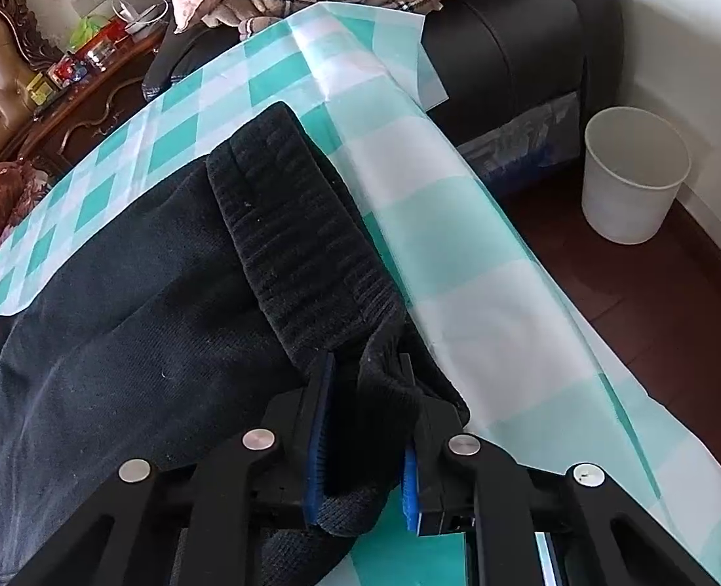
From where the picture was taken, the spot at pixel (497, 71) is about 557 mm away.
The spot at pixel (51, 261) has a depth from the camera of 335 mm.
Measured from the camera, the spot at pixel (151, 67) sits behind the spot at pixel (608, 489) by 514 mm.
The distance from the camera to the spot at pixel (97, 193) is 353 mm.
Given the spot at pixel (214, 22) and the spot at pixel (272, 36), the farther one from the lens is the spot at pixel (214, 22).
